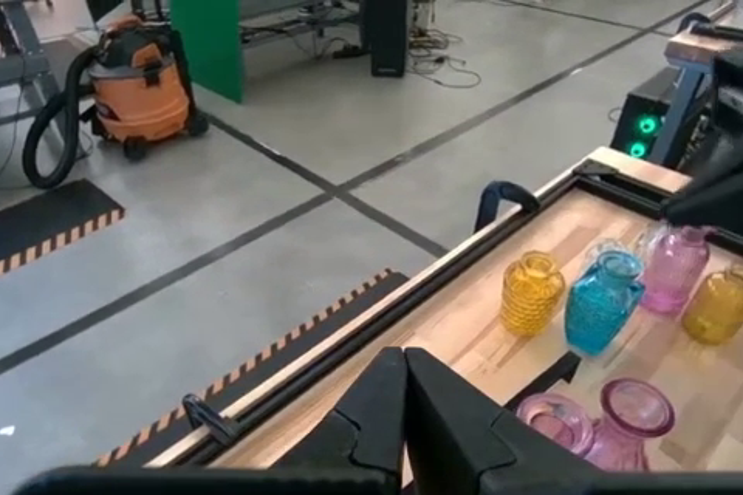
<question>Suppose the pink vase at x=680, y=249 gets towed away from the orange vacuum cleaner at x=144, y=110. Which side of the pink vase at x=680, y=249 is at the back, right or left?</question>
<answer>left</answer>
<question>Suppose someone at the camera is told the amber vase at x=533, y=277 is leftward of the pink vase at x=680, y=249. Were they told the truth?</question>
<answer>yes</answer>
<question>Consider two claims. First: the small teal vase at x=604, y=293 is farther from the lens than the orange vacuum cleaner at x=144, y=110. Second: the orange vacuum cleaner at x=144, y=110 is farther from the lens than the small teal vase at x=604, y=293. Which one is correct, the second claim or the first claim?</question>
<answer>the second claim</answer>
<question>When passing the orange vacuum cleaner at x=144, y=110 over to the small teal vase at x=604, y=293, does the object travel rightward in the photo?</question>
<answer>yes</answer>
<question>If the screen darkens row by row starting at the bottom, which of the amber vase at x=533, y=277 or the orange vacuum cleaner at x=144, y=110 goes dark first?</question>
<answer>the amber vase</answer>
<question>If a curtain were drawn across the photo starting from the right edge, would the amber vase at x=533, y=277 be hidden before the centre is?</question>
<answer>yes</answer>
